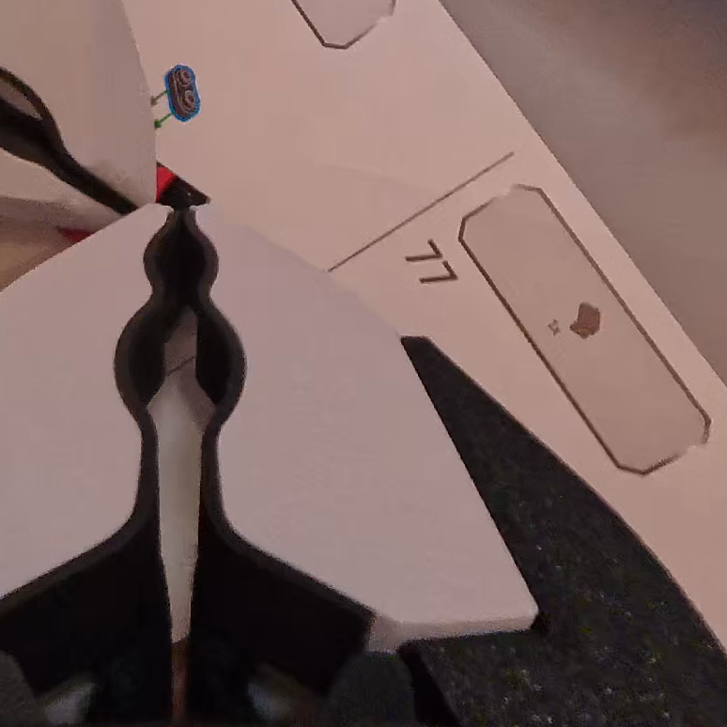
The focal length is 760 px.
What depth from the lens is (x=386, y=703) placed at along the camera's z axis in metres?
0.063

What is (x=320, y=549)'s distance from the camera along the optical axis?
73mm

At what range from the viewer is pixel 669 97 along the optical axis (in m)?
0.147

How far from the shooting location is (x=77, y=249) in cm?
10.3

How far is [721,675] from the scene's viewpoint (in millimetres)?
72

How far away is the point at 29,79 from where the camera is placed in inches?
4.06

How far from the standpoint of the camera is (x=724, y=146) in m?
0.147

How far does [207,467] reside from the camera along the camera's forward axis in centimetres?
7.8
